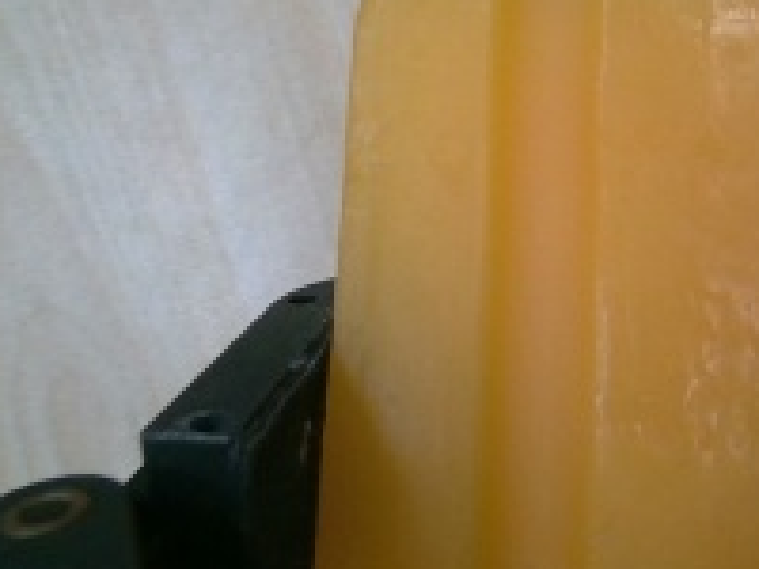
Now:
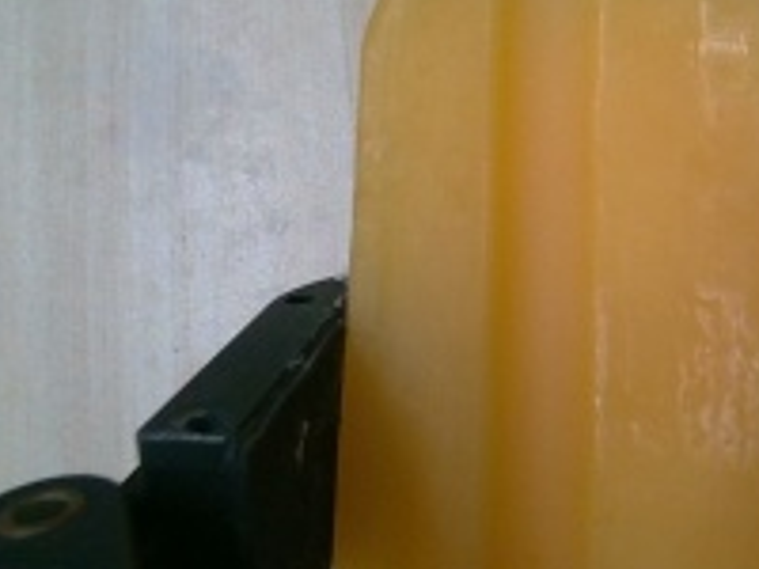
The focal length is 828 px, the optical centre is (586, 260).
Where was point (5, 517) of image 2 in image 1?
on the gripper
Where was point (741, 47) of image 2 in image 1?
moved
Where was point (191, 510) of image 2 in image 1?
on the gripper
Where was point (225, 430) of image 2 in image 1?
on the gripper
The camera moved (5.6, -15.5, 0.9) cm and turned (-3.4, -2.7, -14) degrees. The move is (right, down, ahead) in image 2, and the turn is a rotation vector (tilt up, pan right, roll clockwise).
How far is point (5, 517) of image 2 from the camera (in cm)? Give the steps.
Same point in image 1: it moves with the camera, so can't triangulate
Depth ≈ 6.2 cm
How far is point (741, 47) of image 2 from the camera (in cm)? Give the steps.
Same point in image 1: it moved, so can't triangulate
Depth ≈ 7.8 cm
